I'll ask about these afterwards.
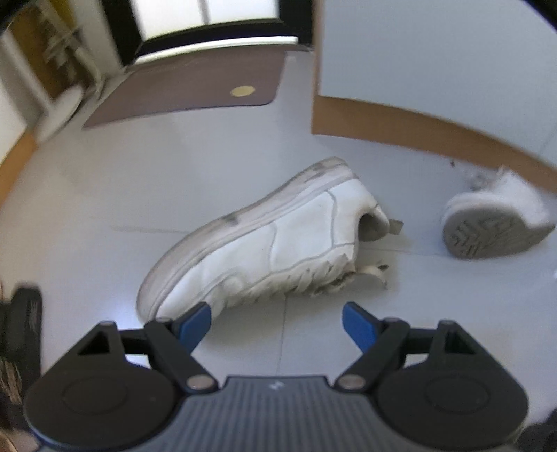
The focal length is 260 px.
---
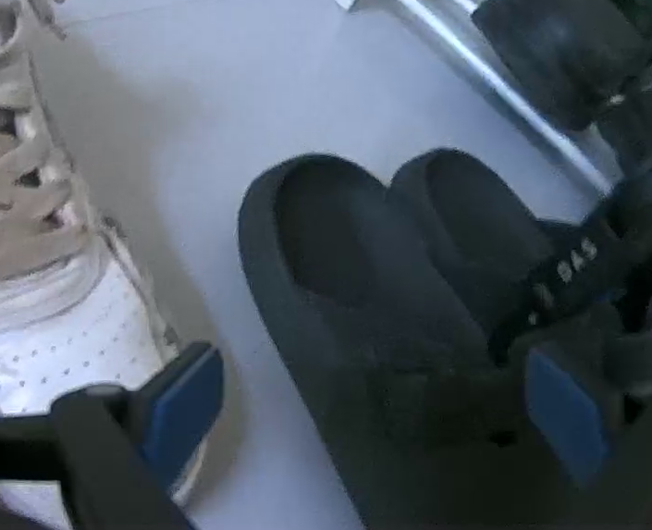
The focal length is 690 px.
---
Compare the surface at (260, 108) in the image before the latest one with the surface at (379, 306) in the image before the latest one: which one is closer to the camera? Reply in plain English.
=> Between the surface at (379, 306) in the image before the latest one and the surface at (260, 108) in the image before the latest one, the nearer to the camera turns out to be the surface at (379, 306) in the image before the latest one.
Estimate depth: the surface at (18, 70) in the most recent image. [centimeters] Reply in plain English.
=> The surface at (18, 70) in the most recent image appears at a camera distance of 24.7 centimetres.
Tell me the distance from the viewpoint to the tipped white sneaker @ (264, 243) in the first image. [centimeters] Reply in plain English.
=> The camera depth at the tipped white sneaker @ (264, 243) in the first image is 23.6 centimetres.
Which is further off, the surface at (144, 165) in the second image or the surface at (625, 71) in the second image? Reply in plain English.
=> As for the surface at (144, 165) in the second image and the surface at (625, 71) in the second image, the farther away is the surface at (625, 71) in the second image.
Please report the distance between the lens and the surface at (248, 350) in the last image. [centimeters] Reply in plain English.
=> In camera coordinates, the surface at (248, 350) in the last image has a depth of 32.3 centimetres.
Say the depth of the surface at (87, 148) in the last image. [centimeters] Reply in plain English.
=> The image puts the surface at (87, 148) in the last image at a depth of 34.8 centimetres.
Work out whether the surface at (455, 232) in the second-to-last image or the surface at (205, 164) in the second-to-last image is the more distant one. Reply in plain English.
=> Checking the surface at (455, 232) in the second-to-last image against the surface at (205, 164) in the second-to-last image, the farther from the camera turns out to be the surface at (205, 164) in the second-to-last image.
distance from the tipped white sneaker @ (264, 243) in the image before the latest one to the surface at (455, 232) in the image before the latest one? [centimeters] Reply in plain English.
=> In the real scene, the tipped white sneaker @ (264, 243) in the image before the latest one and the surface at (455, 232) in the image before the latest one are separated by 24.5 centimetres, point to point.
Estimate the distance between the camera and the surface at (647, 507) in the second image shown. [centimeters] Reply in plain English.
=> The z-distance from the camera to the surface at (647, 507) in the second image shown is 6.8 centimetres.
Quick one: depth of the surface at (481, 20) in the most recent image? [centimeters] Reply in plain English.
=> The camera sees the surface at (481, 20) in the most recent image at a depth of 43.8 centimetres.
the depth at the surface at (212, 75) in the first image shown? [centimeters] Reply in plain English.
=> Along the camera's viewing axis, the surface at (212, 75) in the first image shown is 59.9 centimetres out.
